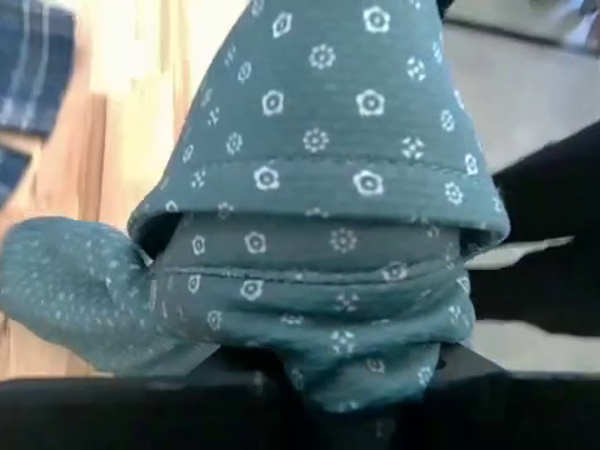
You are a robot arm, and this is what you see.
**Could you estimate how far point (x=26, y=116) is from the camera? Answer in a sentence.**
The range from the camera to point (x=26, y=116) is 39.6 centimeters.

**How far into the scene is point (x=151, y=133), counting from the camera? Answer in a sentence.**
Measured from the camera, point (x=151, y=133) is 45.3 centimeters away.

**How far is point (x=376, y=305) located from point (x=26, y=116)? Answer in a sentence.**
The distance of point (x=376, y=305) from point (x=26, y=116) is about 45.6 centimeters.

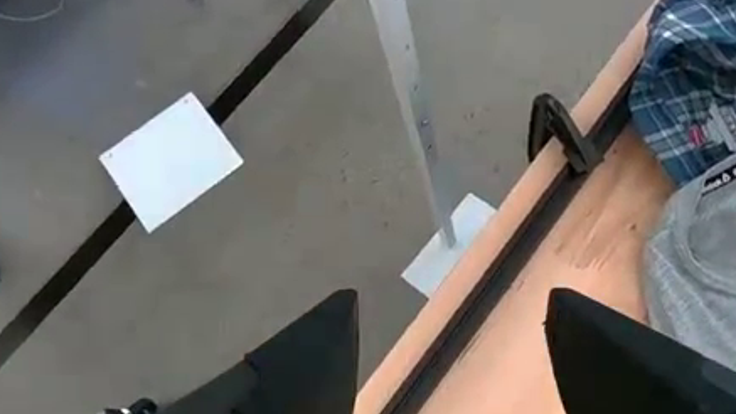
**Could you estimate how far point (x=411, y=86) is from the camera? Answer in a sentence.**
The range from the camera to point (x=411, y=86) is 66.4 centimeters.

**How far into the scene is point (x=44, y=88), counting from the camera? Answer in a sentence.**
Measured from the camera, point (x=44, y=88) is 172.8 centimeters away.

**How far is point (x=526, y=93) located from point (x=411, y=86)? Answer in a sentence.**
The distance of point (x=526, y=93) from point (x=411, y=86) is about 79.8 centimeters.

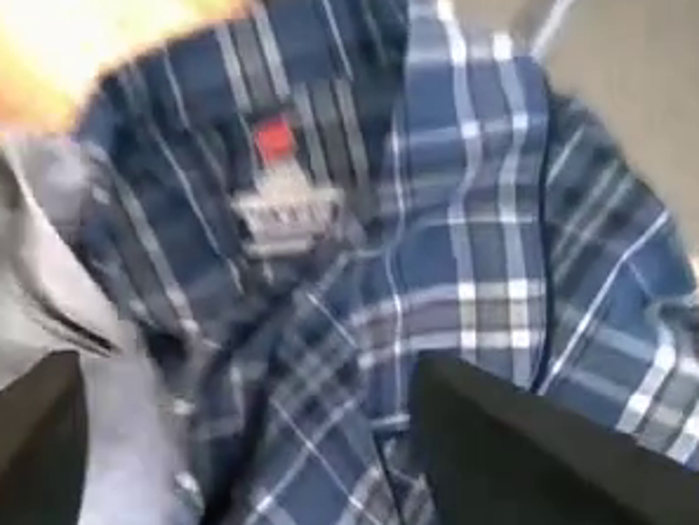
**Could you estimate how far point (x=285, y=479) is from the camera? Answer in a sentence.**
The range from the camera to point (x=285, y=479) is 26.7 centimeters.

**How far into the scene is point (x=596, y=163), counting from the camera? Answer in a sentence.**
Measured from the camera, point (x=596, y=163) is 30.1 centimeters away.

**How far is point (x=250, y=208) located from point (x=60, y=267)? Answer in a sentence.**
The distance of point (x=250, y=208) from point (x=60, y=267) is about 8.8 centimeters.

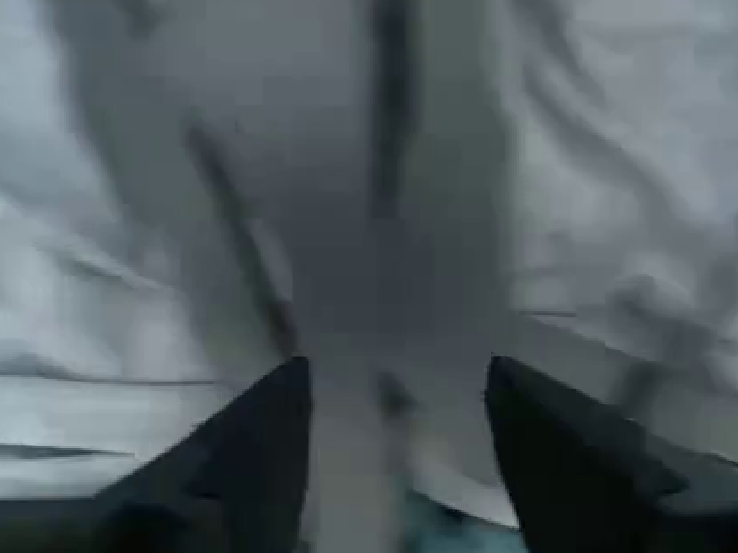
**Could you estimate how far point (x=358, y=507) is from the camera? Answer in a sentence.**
The range from the camera to point (x=358, y=507) is 15.6 centimeters.

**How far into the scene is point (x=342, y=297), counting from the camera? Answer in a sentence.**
Measured from the camera, point (x=342, y=297) is 15.2 centimeters away.

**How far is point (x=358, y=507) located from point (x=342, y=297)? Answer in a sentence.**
The distance of point (x=358, y=507) from point (x=342, y=297) is about 5.8 centimeters.

